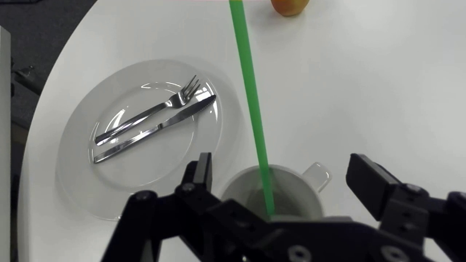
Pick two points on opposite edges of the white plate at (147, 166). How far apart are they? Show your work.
Real span ≈ 24.9 cm
Opposite edges: (71, 198), (203, 74)
Span in the image = √((203 - 71)² + (198 - 74)²) = 181 px
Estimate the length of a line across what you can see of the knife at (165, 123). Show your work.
Real span ≈ 20.0 cm
Opposite edges: (93, 161), (215, 98)
Span in the image = √((215 - 93)² + (161 - 98)²) = 137 px
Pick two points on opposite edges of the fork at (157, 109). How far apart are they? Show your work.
Real span ≈ 16.4 cm
Opposite edges: (107, 141), (199, 84)
Span in the image = √((199 - 107)² + (141 - 84)²) = 108 px
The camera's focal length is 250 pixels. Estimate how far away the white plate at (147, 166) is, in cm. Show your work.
Distance = focal length × real span / span in the image = 250 × 24.9 / 181 = 34.4 cm
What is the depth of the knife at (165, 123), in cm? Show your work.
Distance = focal length × real span / span in the image = 250 × 20.0 / 137 = 36.5 cm
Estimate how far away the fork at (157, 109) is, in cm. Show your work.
Distance = focal length × real span / span in the image = 250 × 16.4 / 108 = 38.0 cm
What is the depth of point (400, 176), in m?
0.277
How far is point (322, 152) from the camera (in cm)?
30.7
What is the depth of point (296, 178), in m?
0.203
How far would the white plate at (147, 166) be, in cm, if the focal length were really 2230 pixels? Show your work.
Distance = focal length × real span / span in the image = 2230 × 24.9 / 181 = 306.8 cm
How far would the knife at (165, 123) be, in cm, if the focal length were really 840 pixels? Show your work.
Distance = focal length × real span / span in the image = 840 × 20.0 / 137 = 122.6 cm
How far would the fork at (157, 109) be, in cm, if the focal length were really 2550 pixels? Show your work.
Distance = focal length × real span / span in the image = 2550 × 16.4 / 108 = 387.2 cm
